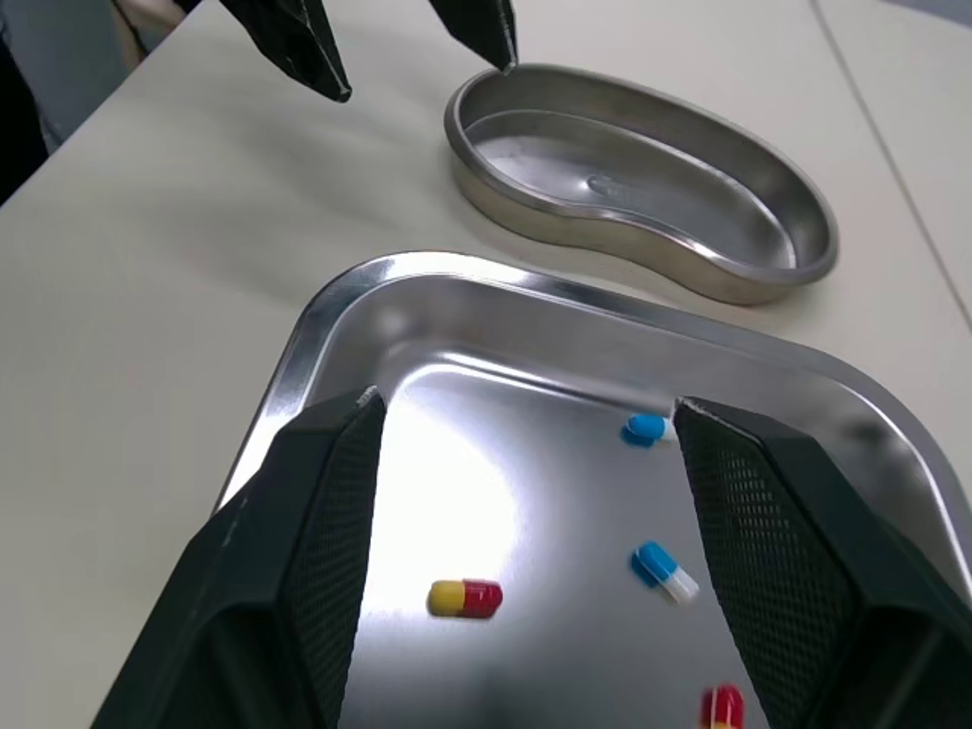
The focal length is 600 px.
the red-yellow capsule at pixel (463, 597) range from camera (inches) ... 6.0
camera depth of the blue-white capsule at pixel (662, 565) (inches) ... 6.8
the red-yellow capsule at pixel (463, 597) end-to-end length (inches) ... 0.8
